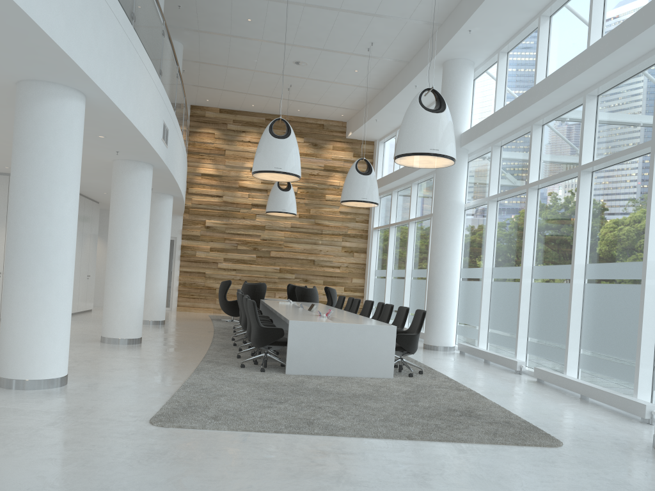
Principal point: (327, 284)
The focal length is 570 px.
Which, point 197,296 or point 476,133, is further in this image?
point 197,296

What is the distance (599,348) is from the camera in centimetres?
766

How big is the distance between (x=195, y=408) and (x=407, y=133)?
15.4 ft

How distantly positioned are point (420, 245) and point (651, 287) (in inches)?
356

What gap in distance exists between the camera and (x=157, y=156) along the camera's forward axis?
9.03m

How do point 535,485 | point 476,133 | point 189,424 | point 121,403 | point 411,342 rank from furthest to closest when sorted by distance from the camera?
1. point 476,133
2. point 411,342
3. point 121,403
4. point 189,424
5. point 535,485

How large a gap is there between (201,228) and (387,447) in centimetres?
1503

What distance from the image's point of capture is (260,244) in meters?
18.7

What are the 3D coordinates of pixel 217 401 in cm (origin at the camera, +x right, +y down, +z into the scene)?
(-111, 117, 572)

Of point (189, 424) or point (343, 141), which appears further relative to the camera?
point (343, 141)

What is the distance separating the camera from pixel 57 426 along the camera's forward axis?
4486 millimetres

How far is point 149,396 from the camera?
19.0ft

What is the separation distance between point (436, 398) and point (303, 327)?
2.04 meters

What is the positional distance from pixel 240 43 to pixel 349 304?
6598 millimetres

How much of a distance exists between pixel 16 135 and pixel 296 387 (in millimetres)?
4019

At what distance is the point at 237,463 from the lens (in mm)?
3897

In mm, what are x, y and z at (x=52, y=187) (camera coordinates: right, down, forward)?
(-2781, -988, 5729)

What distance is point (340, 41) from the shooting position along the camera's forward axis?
1273 centimetres

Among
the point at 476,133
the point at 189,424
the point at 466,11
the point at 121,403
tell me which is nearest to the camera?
the point at 189,424

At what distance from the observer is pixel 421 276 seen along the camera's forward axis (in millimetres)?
15237

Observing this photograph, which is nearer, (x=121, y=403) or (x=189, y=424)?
(x=189, y=424)

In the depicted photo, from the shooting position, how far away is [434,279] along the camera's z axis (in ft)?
39.4

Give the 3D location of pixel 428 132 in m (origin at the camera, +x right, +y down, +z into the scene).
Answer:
(1.37, -2.07, 7.69)
